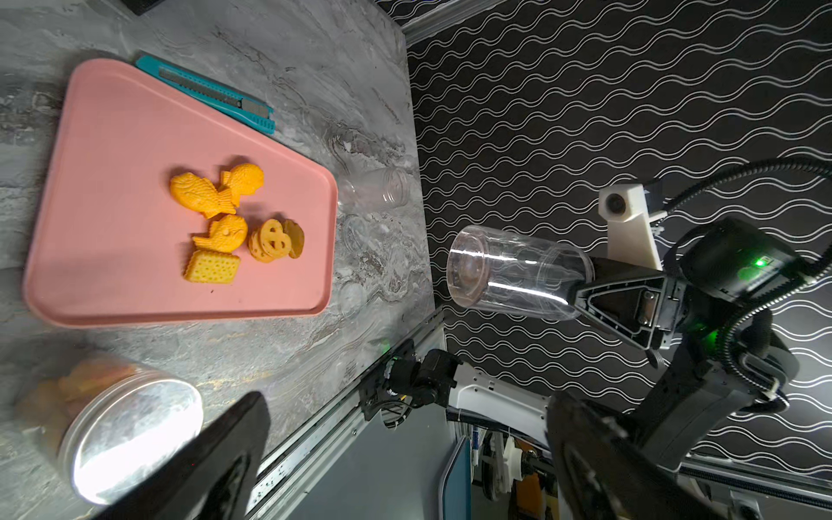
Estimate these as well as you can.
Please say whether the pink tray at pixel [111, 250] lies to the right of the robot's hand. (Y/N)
N.
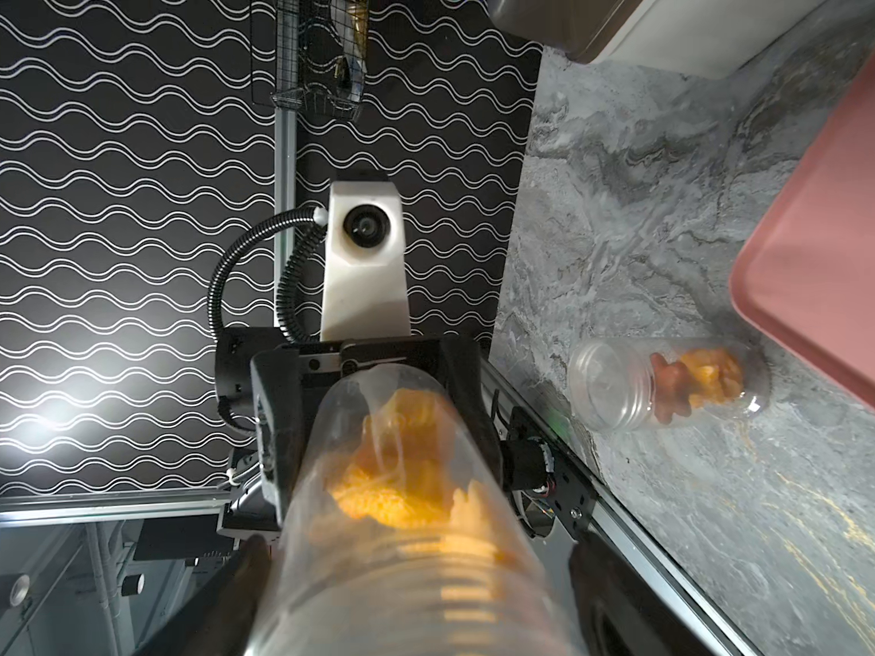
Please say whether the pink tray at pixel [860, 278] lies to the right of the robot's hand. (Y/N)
Y.
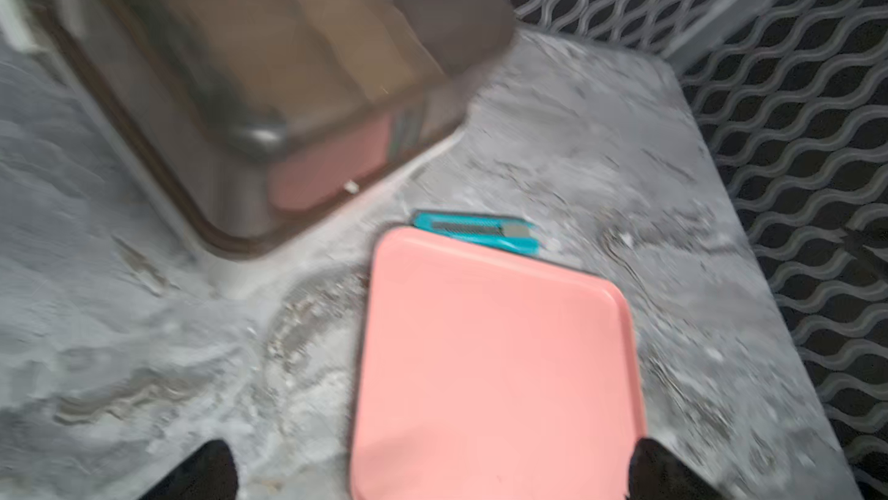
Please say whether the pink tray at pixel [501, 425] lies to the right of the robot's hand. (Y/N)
Y.
